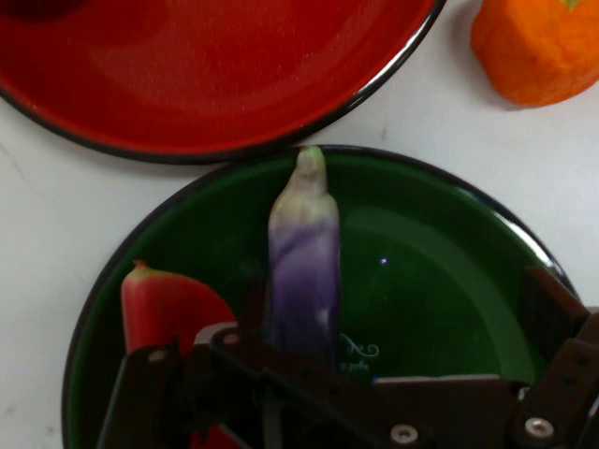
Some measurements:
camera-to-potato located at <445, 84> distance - Not visible
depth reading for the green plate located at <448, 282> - 0.243m
